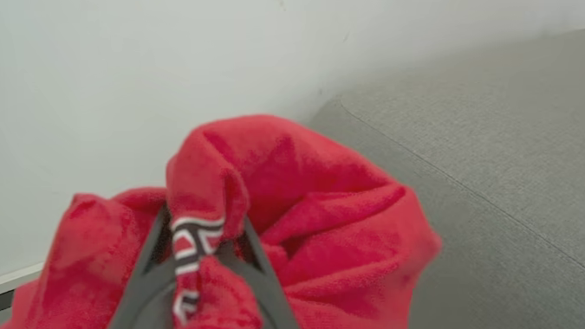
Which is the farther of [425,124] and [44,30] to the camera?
[425,124]

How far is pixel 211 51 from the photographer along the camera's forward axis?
610 millimetres

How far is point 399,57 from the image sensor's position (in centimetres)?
90.9

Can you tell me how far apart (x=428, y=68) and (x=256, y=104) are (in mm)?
265

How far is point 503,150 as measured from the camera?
0.536 metres

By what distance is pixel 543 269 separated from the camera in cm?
45.3

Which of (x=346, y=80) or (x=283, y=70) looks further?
(x=346, y=80)

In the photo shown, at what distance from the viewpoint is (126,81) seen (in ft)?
1.782

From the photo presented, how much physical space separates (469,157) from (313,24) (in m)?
0.325

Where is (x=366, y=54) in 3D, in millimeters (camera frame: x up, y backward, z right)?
(202, -837, 131)

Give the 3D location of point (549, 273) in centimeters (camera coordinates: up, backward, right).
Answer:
(-10.2, -44.9, 23.6)

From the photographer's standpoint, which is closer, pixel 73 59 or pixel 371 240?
pixel 371 240

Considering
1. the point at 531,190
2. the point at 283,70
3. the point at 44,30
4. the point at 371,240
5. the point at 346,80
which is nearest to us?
the point at 371,240

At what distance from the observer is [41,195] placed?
1.786 ft

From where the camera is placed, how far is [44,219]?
1.861 feet

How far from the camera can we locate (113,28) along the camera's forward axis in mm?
495

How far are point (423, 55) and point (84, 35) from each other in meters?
0.702

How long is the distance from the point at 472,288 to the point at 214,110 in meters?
0.418

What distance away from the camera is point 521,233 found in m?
0.472

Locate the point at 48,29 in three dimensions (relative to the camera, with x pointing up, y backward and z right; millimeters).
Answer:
(158, -443, -278)

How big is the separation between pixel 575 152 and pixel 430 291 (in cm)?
21.5

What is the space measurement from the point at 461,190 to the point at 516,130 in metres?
0.114

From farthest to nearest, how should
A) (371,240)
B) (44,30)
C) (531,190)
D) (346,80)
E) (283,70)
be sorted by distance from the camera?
(346,80), (283,70), (531,190), (44,30), (371,240)
